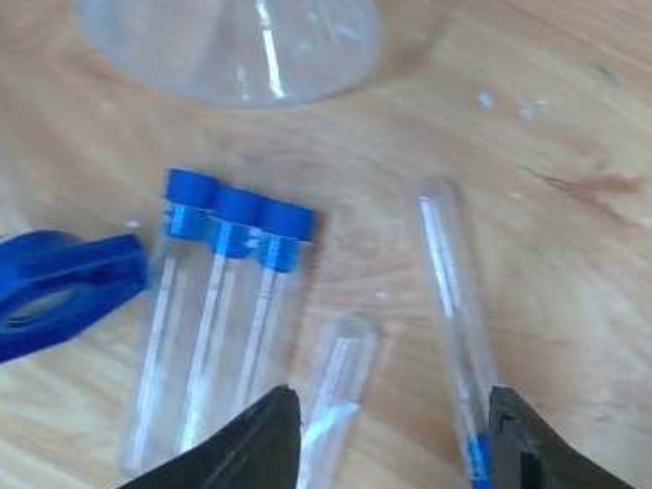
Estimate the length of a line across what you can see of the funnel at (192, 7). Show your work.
True size ≈ 7.6 cm
Opposite edges: (78, 7), (374, 7)
Apparent size = 374 − 78 = 296 px
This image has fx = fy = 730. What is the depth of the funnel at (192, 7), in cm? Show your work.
Distance from the camera = focal length × true size / apparent size = 730 × 7.6 / 296 = 18.7 cm
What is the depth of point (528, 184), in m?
0.185
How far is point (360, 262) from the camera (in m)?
0.192
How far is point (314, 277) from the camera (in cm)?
19.3
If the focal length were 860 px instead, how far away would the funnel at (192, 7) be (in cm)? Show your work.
Distance from the camera = focal length × true size / apparent size = 860 × 7.6 / 296 = 22.1 cm
